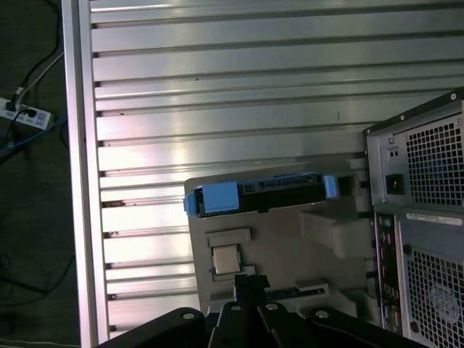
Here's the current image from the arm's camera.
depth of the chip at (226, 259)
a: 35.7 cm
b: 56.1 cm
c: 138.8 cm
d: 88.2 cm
a
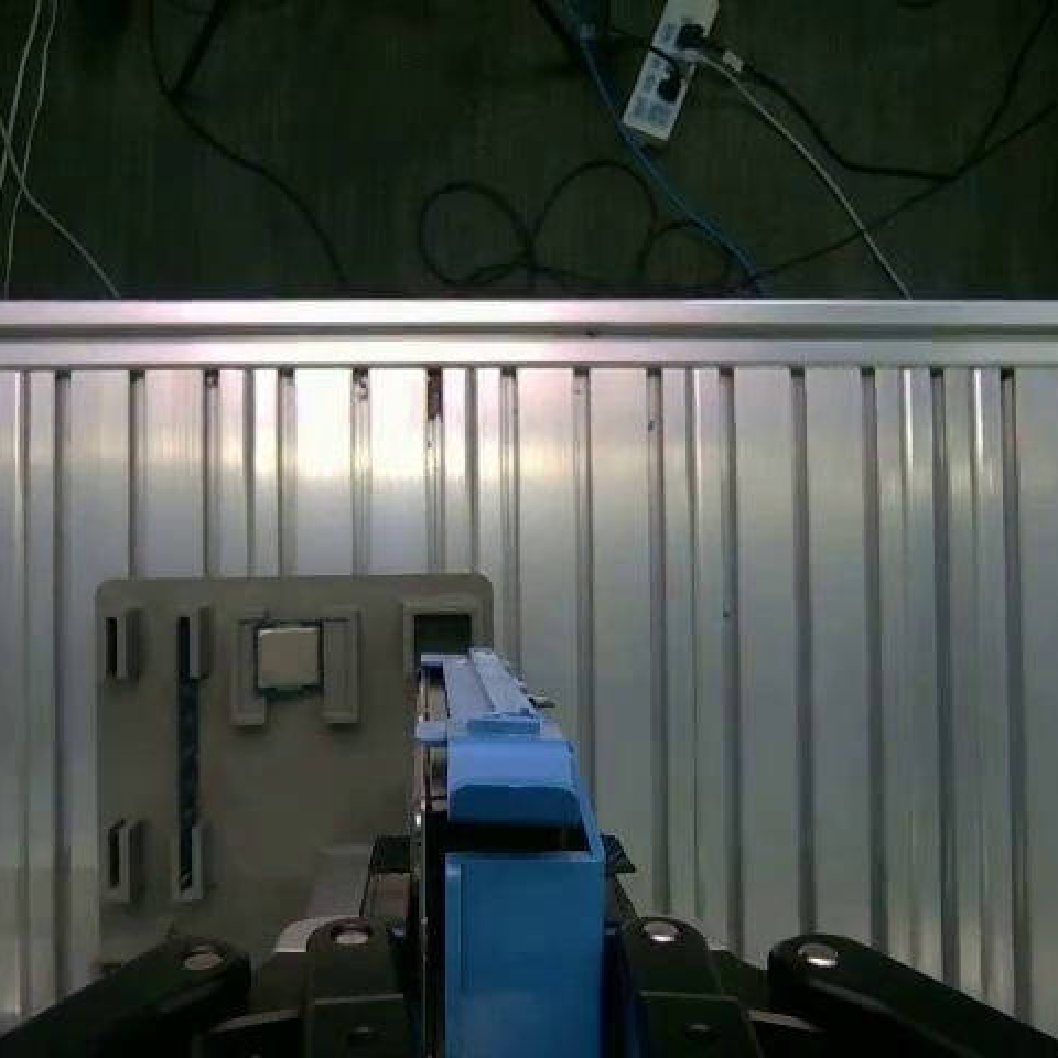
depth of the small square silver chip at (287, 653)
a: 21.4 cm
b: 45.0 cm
b
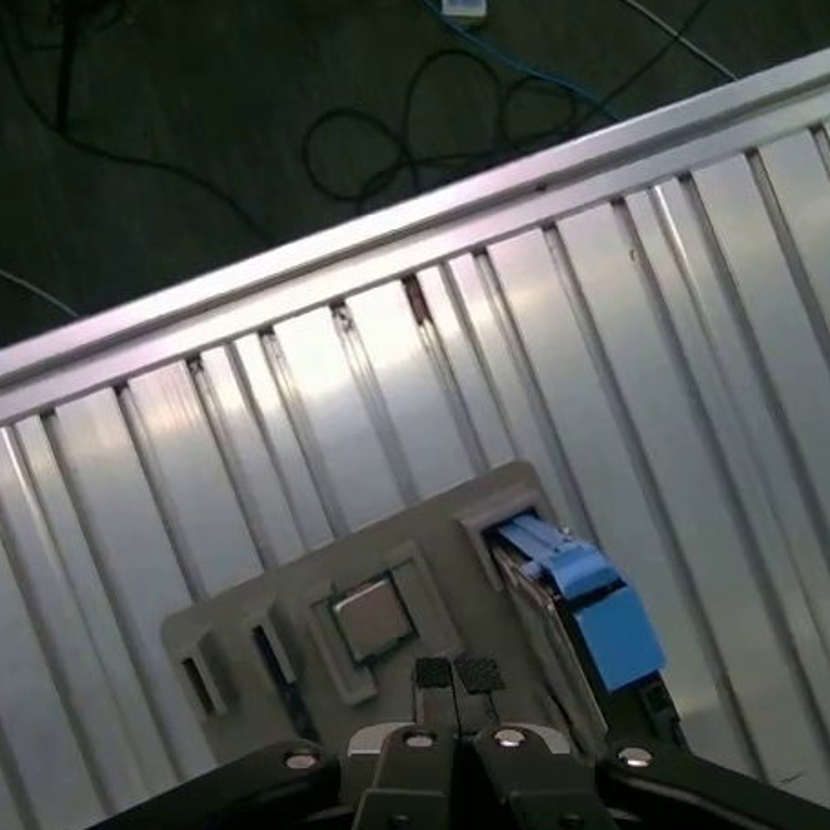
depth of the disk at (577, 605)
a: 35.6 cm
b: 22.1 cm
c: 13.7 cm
b
